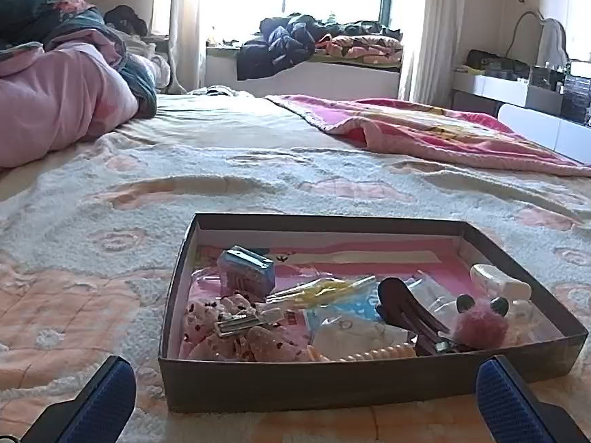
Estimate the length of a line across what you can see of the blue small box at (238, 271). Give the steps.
Real size ≈ 5.2 cm
Edges: (217, 265), (275, 282)
Apparent size = √((275 − 217)² + (282 − 265)²) = 60 px
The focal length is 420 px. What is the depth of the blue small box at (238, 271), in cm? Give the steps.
Depth = focal length × real size ÷ apparent size = 420 × 5.2 ÷ 60 = 36.4 cm
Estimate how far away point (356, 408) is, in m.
0.241
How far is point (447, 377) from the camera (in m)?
0.243
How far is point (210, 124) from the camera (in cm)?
108.1
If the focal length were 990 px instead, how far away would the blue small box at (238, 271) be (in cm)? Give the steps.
Depth = focal length × real size ÷ apparent size = 990 × 5.2 ÷ 60 = 85.8 cm
